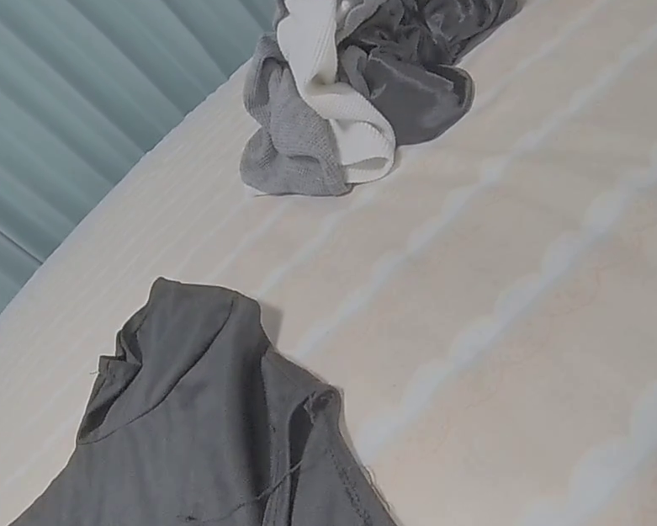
| greater camera distance (the surface at [207, 87], the surface at [399, 248]) | the surface at [207, 87] |
| range the surface at [399, 248] to the surface at [207, 87] | 148 centimeters |
| the surface at [332, 503] depth (from camera) | 16 centimeters |
| the surface at [641, 105] compared to the surface at [646, 311], nearer | the surface at [646, 311] |
